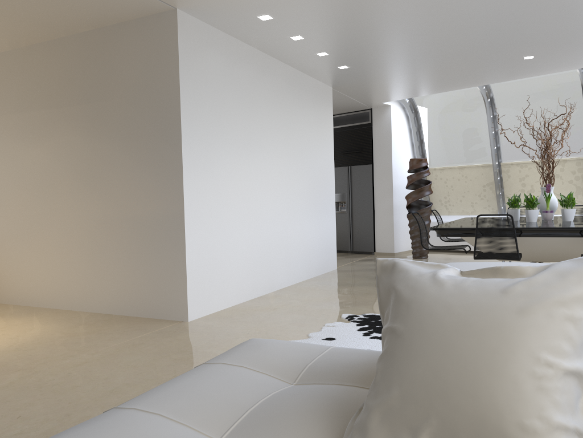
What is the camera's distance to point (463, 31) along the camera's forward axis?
18.1ft

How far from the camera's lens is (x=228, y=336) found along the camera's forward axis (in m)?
4.18

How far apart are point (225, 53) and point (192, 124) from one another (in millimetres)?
1030

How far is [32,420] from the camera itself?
2615 mm

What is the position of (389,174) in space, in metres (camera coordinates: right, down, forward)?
(1.90, -0.87, 9.78)

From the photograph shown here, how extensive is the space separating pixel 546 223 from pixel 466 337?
5519 millimetres

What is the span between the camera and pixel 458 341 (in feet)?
3.47

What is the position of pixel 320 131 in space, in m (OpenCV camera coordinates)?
(0.43, -1.32, 7.60)

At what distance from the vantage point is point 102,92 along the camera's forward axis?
510cm

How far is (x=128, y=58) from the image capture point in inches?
194

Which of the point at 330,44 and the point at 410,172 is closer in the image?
the point at 330,44

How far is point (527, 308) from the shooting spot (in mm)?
1034

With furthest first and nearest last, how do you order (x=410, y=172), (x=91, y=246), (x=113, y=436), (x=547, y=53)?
(x=410, y=172) > (x=547, y=53) > (x=91, y=246) > (x=113, y=436)

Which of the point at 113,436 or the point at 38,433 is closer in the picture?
the point at 113,436

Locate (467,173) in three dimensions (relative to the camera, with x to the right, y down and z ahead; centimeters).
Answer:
(349, -91, 1001)

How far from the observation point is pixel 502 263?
5.80 ft

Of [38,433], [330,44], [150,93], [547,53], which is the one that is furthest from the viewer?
[547,53]

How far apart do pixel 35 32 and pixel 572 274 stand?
5.60 metres

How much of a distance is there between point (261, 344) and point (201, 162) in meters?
3.13

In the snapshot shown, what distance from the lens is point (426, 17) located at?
5.06 metres

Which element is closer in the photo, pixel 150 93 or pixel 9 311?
pixel 150 93

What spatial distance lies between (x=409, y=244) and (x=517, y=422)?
9505 millimetres

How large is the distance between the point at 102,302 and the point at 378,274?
4435 mm
